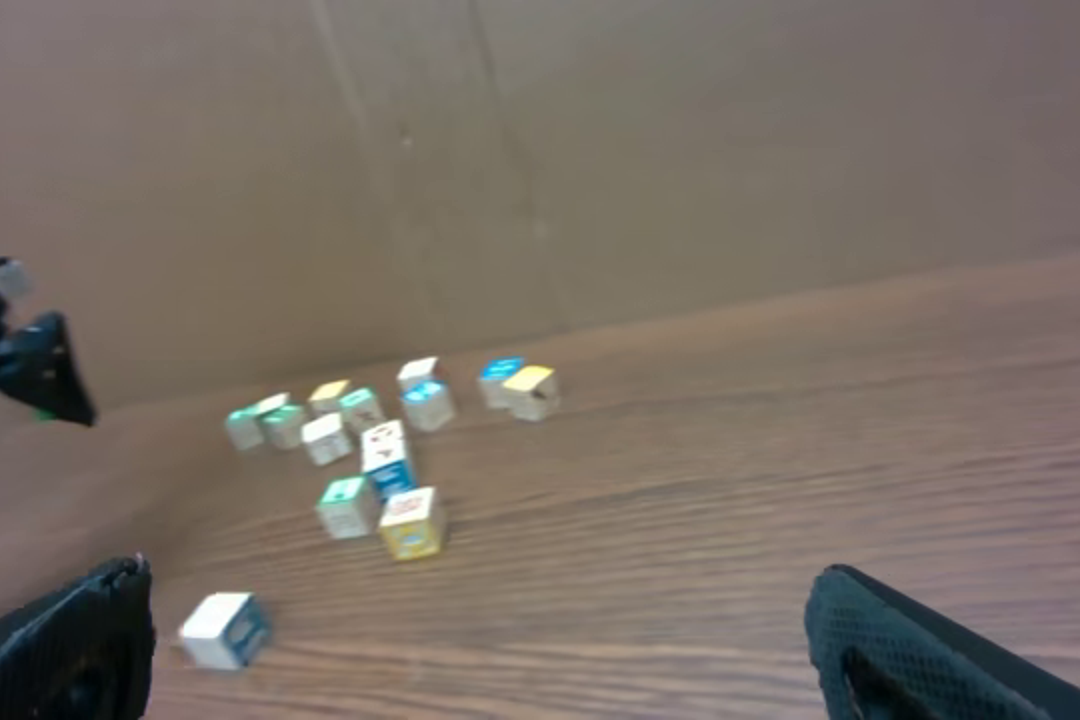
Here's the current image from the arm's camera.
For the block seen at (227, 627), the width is 0.045 m.
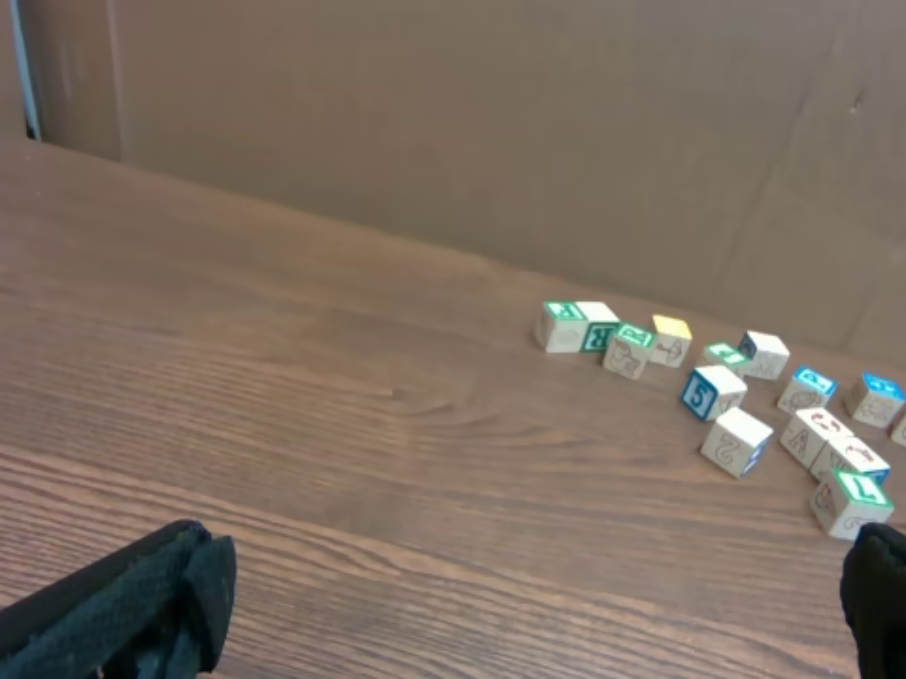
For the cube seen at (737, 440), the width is 0.035 m.
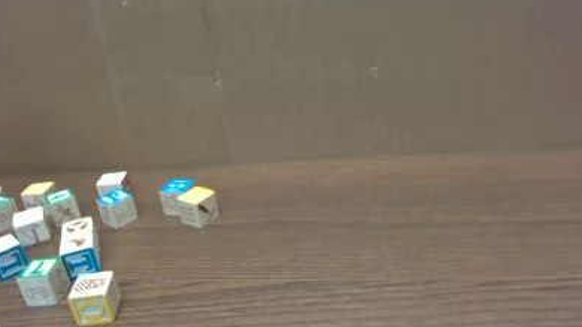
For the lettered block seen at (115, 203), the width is 0.038 m.
